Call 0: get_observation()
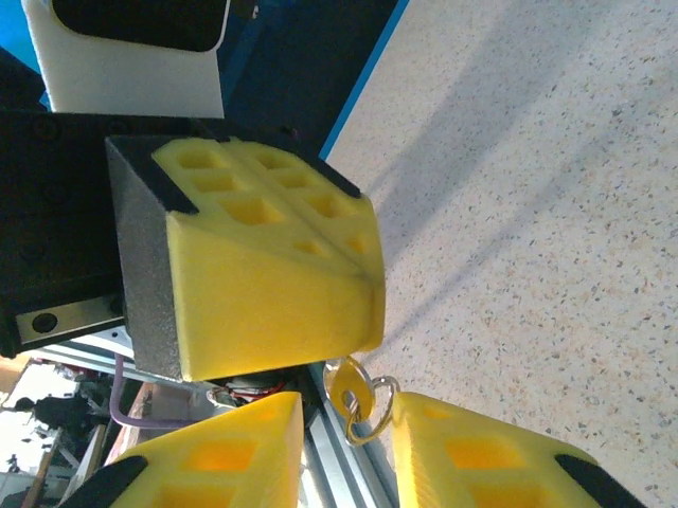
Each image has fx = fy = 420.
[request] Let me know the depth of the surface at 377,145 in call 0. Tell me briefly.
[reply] Around 20.7 inches.
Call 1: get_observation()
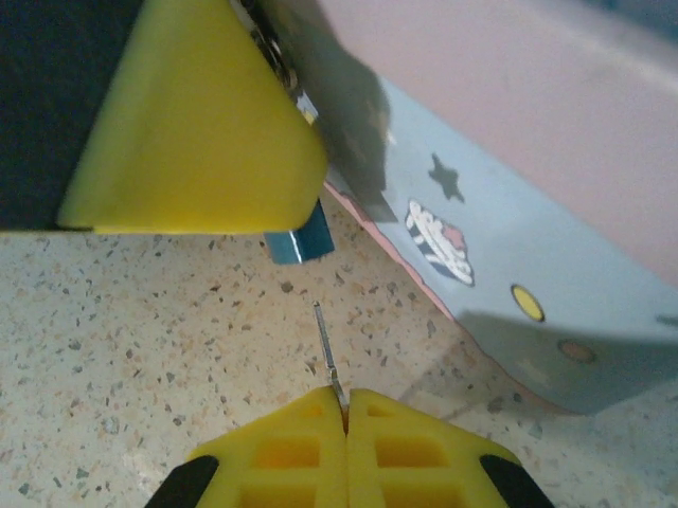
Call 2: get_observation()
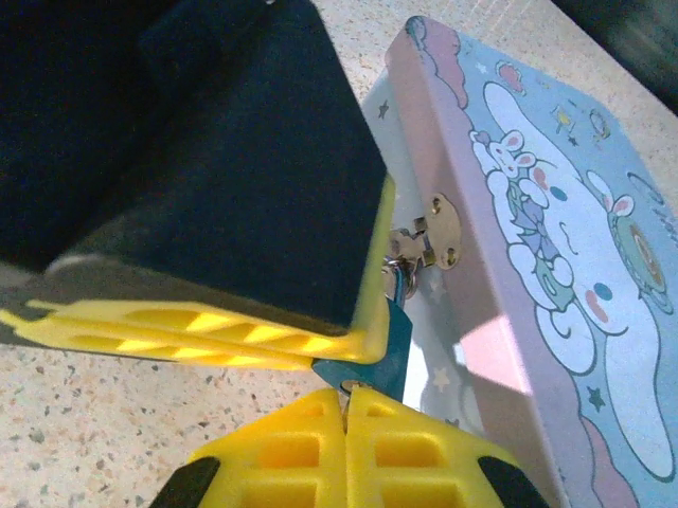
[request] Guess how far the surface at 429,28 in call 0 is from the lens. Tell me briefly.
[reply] Somewhere near 20.8 inches.
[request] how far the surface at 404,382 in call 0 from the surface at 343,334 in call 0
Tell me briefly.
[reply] Somewhere around 10.4 inches.
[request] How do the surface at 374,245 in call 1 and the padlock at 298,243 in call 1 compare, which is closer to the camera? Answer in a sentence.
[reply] The padlock at 298,243 in call 1 sits closer.
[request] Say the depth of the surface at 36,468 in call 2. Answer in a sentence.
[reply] I'd say 4.8 inches.
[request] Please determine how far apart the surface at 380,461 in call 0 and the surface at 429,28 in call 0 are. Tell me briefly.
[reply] Looks like 19.9 inches.
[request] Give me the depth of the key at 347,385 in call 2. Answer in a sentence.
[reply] The camera is 3.6 inches from the key at 347,385 in call 2.
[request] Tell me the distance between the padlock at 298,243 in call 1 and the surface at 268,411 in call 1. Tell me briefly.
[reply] 2.1 inches
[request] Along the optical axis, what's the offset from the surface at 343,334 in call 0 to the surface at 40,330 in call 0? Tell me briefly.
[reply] 1.6 inches more distance.
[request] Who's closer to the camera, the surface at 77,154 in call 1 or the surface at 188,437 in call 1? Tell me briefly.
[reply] The surface at 77,154 in call 1, it seems.
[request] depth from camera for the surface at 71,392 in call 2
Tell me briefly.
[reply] 5.3 inches from the camera.
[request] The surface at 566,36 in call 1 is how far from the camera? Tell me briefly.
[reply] Approximately 1.1 inches.
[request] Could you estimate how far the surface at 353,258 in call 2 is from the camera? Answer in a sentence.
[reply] I'd say 2.4 inches.
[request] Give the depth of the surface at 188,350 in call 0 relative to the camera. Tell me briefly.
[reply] Roughly 3.1 inches.
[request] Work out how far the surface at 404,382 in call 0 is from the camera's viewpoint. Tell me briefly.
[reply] Roughly 12.7 inches.
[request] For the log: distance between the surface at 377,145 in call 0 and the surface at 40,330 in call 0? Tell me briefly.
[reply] Somewhere around 18.2 inches.
